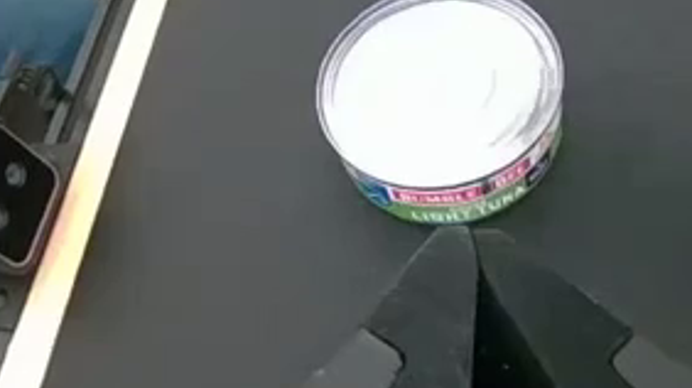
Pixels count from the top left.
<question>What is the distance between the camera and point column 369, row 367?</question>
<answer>0.068 m</answer>
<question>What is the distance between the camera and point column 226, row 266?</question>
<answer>0.298 m</answer>
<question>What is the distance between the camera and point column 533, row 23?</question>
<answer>0.271 m</answer>
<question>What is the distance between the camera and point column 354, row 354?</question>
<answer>0.070 m</answer>
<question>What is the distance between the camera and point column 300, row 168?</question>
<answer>0.310 m</answer>
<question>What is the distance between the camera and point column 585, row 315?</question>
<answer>0.077 m</answer>
